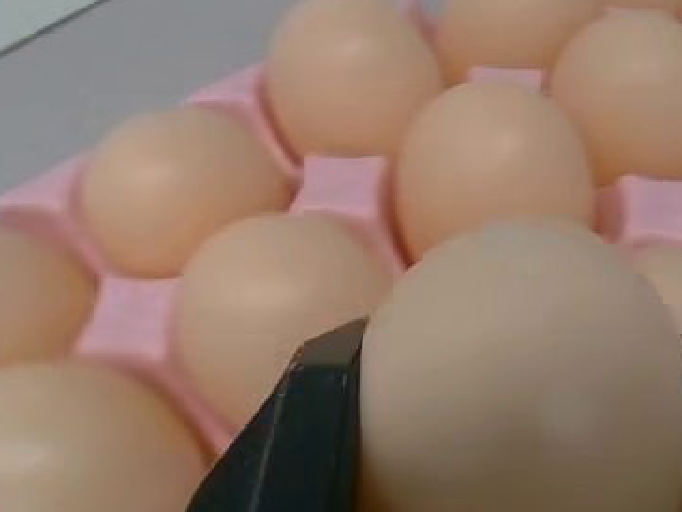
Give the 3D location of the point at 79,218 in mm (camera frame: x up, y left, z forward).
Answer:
(7, 50, 148)

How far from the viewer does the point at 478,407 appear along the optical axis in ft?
0.223

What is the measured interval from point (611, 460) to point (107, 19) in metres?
0.221

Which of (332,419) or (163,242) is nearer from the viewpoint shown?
(332,419)

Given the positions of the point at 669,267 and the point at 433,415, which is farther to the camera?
the point at 669,267

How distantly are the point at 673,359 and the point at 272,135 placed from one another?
10.8 centimetres

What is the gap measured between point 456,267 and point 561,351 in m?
0.015

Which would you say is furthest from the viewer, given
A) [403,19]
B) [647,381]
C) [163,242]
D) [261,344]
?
[403,19]

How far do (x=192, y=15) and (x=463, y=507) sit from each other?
0.208m

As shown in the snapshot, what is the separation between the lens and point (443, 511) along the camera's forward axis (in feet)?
0.224

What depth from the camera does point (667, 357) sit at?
0.072 meters

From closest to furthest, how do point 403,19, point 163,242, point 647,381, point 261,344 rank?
1. point 647,381
2. point 261,344
3. point 163,242
4. point 403,19

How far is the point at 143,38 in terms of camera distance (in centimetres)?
23.5

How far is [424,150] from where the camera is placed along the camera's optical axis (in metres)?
0.136

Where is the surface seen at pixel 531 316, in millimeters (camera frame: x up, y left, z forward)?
(-6, -19, 71)

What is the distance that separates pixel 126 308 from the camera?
134mm

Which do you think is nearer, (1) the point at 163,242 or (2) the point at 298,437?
(2) the point at 298,437

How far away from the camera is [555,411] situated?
6.7 cm

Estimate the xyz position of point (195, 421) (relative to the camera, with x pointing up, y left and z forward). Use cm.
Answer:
(-2.7, 2.3, 12.2)

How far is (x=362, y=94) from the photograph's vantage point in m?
0.157

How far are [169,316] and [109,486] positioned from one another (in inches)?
1.28

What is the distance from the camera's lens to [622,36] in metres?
0.150

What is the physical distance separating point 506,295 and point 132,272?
87 millimetres
